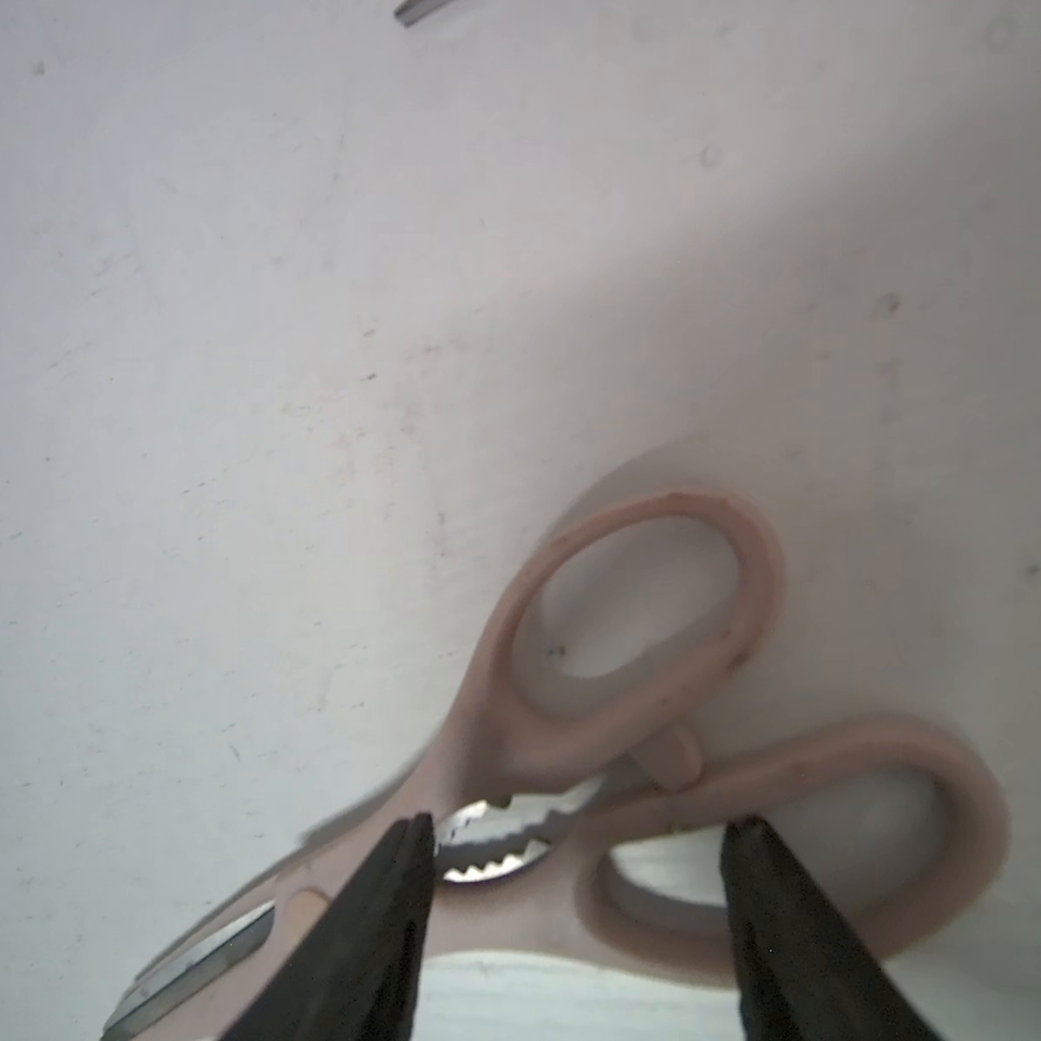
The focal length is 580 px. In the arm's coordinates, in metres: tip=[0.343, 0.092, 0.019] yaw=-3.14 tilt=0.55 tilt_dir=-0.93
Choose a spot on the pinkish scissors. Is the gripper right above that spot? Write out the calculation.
Pinkish scissors: at (527, 898)
Spot straight below the gripper: (580, 834)
Error right in the picture ≈ -0.010 m
Error up in the picture ≈ -0.012 m
Picture right, in the arm's axes = (cos(yaw), sin(yaw)) = (cos(-3.14), sin(-3.14)) = (-1.000, -0.002)
Picture up, in the arm's axes = (-sin(yaw), cos(yaw)) = (0.002, -1.000)
Move = error right × picture right + error up × picture up = -0.010 × (-1.000, -0.002) + (-0.012) × (0.002, -1.000) = (0.010, 0.012) m
New position = tip + move = (0.343, 0.092) + (0.010, 0.012) = (0.353, 0.104) m
Distance to move = √(0.010² + 0.012²) = 0.016 m
Lined up (within 0.02 m)? 0.016 < 0.02, so yes
